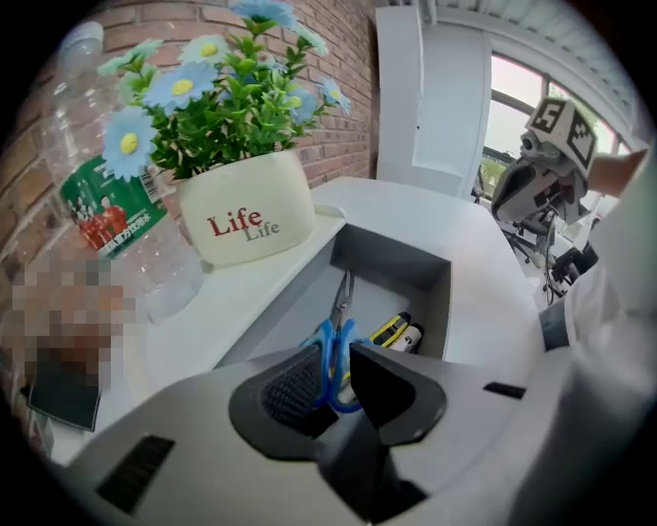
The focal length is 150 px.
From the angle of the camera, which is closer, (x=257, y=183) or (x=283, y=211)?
(x=257, y=183)

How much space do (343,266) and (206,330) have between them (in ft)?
0.531

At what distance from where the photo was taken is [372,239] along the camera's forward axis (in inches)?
6.81

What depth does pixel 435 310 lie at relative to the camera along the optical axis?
126 millimetres

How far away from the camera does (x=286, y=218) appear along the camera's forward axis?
0.384ft

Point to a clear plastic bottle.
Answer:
(113, 195)

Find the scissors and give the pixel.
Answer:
(333, 340)

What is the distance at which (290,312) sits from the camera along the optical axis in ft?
0.519

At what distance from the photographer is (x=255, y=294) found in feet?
0.339

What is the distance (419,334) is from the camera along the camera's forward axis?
126 mm

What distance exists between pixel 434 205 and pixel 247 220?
47.6 centimetres

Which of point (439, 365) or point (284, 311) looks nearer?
point (439, 365)

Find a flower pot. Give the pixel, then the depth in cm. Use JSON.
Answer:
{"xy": [245, 218], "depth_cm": 10.0}

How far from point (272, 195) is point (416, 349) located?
0.588 ft

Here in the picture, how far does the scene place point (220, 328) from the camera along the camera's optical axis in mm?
83

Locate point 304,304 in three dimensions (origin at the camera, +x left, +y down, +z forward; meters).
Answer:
(0.030, 0.043, 0.166)

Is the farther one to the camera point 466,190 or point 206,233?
point 466,190

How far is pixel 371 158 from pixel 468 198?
0.756 metres

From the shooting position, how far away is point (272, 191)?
3.95 inches

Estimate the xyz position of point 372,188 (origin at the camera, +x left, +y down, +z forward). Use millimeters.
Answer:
(-138, -263, 487)
